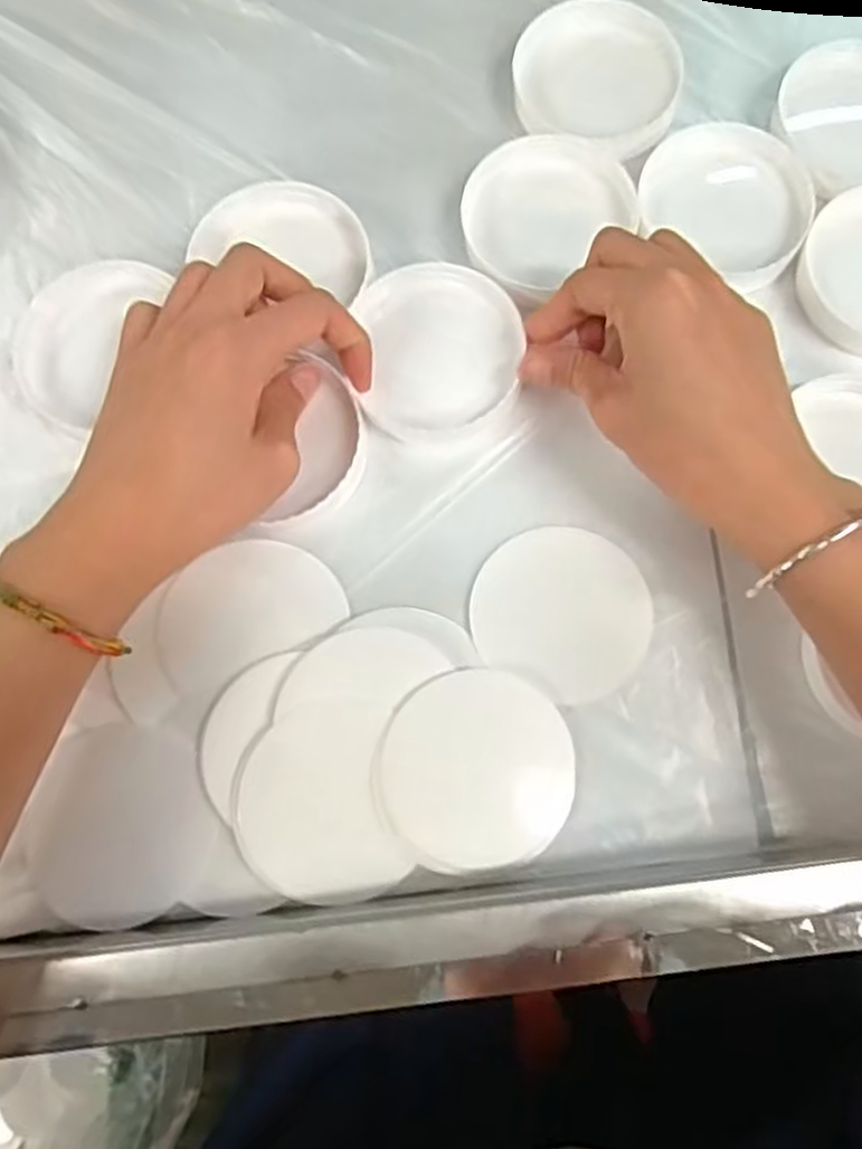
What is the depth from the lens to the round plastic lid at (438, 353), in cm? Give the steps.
Edge pixels: (438, 262), (438, 445)
True size across the line of sight: about 8.0 cm
Size in pixels = 445 - 262 = 183 px
Focal length: about 830 px
Distance from the camera = focal length * true size / size in pixels = 830 * 8.0 / 183 = 36.3 cm
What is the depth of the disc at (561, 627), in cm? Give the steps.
Edge pixels: (467, 616), (654, 616)
True size across the line of sight: about 7.7 cm
Size in pixels = 654 - 467 = 187 px
Distance from the camera = focal length * true size / size in pixels = 830 * 7.7 / 187 = 34.2 cm
